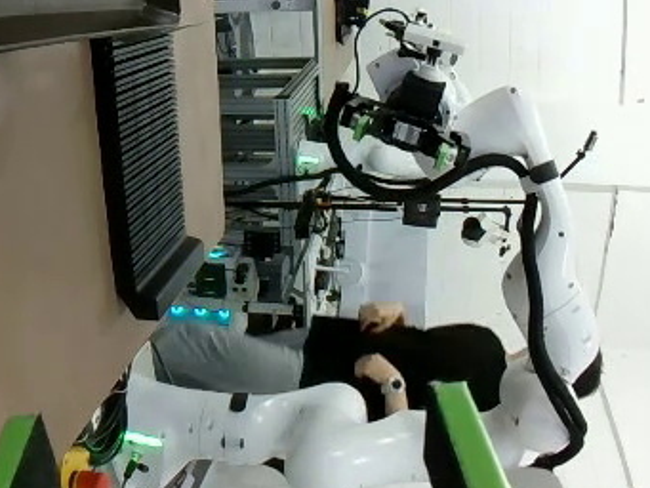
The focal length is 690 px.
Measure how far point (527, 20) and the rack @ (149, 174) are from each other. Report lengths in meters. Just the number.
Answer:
4.04
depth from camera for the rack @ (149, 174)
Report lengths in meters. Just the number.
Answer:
0.76
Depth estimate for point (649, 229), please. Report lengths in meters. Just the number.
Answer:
4.71
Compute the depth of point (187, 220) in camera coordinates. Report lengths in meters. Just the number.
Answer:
0.94
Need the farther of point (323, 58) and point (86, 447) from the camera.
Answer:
point (323, 58)
